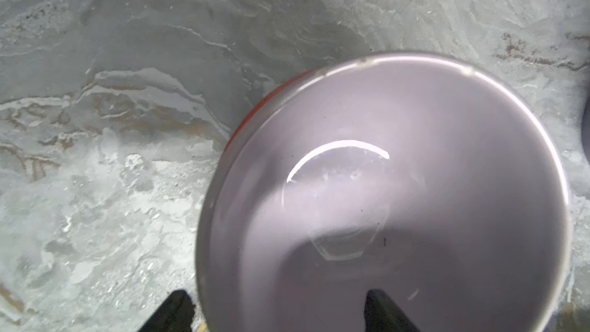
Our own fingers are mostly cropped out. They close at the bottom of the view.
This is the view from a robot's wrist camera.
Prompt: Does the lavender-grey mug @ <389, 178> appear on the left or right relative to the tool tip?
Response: right

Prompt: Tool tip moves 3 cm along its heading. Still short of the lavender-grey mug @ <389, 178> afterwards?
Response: yep

